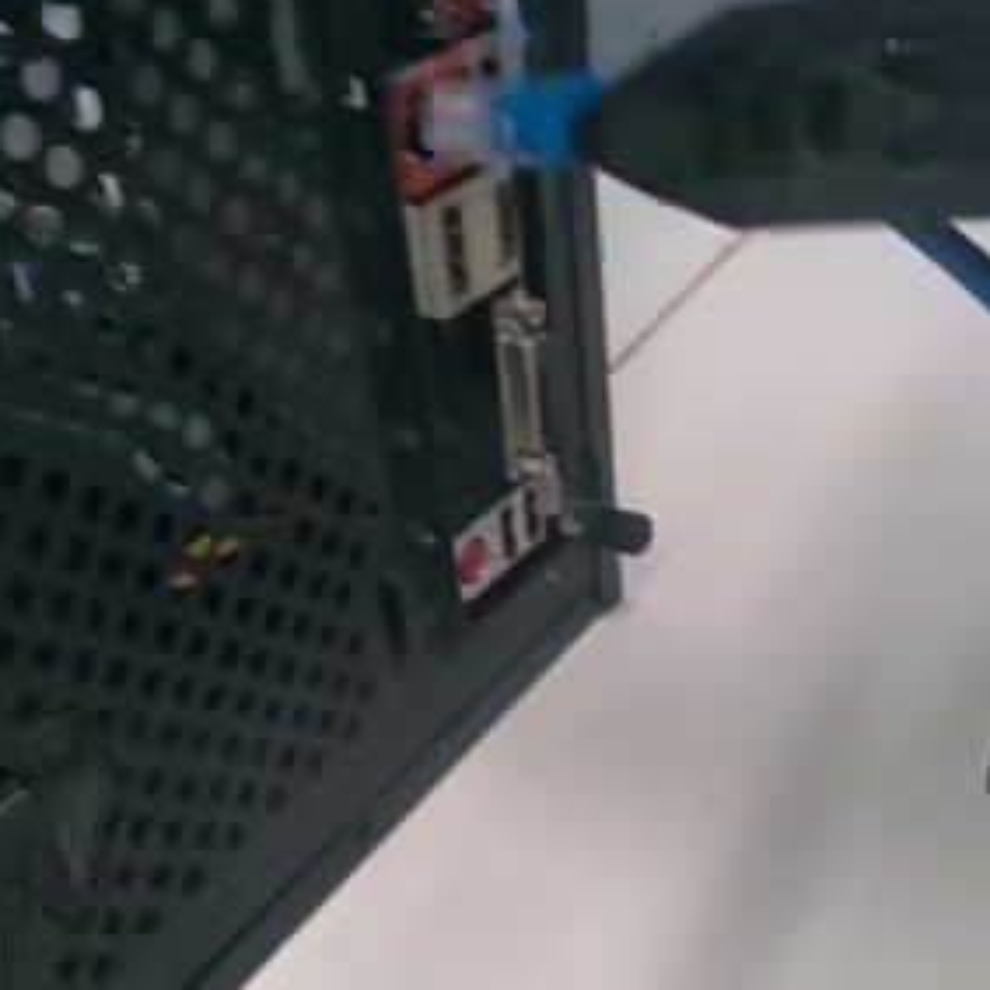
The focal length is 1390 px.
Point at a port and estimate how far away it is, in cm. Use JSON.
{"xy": [460, 232], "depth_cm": 23.2}
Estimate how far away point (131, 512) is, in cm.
19.1
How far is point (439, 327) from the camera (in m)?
0.235
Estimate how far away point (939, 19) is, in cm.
14.9
